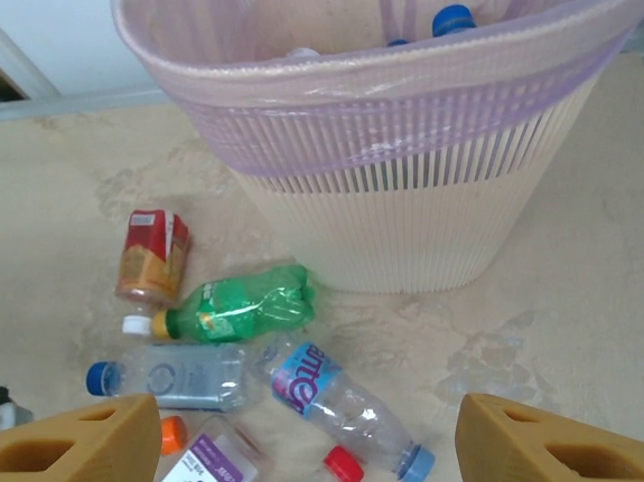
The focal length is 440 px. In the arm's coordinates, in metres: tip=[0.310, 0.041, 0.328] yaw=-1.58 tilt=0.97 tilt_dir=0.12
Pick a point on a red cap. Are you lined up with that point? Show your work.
Red cap: pixel (344, 465)
Spot straight below the gripper: (380, 468)
Gap right in the image ≈ -0.027 m
Gap up in the image ≈ 0.002 m
Image right, in the arm's axes = (cos(yaw), sin(yaw)) = (cos(-1.58), sin(-1.58)) = (-0.009, -1.000)
Image up, in the arm's axes = (-sin(yaw), cos(yaw)) = (1.000, -0.009)
Move = gap right × image right + gap up × image up = -0.027 × (-0.009, -1.000) + 0.002 × (1.000, -0.009) = (0.002, 0.027) m
New position = tip + move = (0.310, 0.041) + (0.002, 0.027) = (0.312, 0.068) m
Length of the move = √(0.002² + 0.027²) = 0.027 m
Lined up (within 0.02 m)? 0.027 ≥ 0.02, so no
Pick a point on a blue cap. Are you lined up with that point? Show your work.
Blue cap: pixel (456, 18)
Spot straight below the gripper: (380, 468)
Gap right in the image ≈ 0.087 m
Gap up in the image ≈ 0.300 m
Image right, in the arm's axes = (cos(yaw), sin(yaw)) = (cos(-1.58), sin(-1.58)) = (-0.009, -1.000)
Image up, in the arm's axes = (-sin(yaw), cos(yaw)) = (1.000, -0.009)
Move = gap right × image right + gap up × image up = 0.087 × (-0.009, -1.000) + 0.300 × (1.000, -0.009) = (0.299, -0.090) m
New position = tip + move = (0.310, 0.041) + (0.299, -0.090) = (0.609, -0.049) m
Length of the move = √(0.299² + (-0.090)²) = 0.312 m
Lined up (within 0.02 m)? 0.312 ≥ 0.02, so no
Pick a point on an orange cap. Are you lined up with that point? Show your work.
Orange cap: pixel (175, 434)
Spot straight below the gripper: (380, 468)
Gap right in the image ≈ -0.171 m
Gap up in the image ≈ 0.025 m
Image right, in the arm's axes = (cos(yaw), sin(yaw)) = (cos(-1.58), sin(-1.58)) = (-0.009, -1.000)
Image up, in the arm's axes = (-sin(yaw), cos(yaw)) = (1.000, -0.009)
Move = gap right × image right + gap up × image up = -0.171 × (-0.009, -1.000) + 0.025 × (1.000, -0.009) = (0.027, 0.171) m
New position = tip + move = (0.310, 0.041) + (0.027, 0.171) = (0.337, 0.212) m
Length of the move = √(0.027² + 0.171²) = 0.173 m
Lined up (within 0.02 m)? 0.173 ≥ 0.02, so no
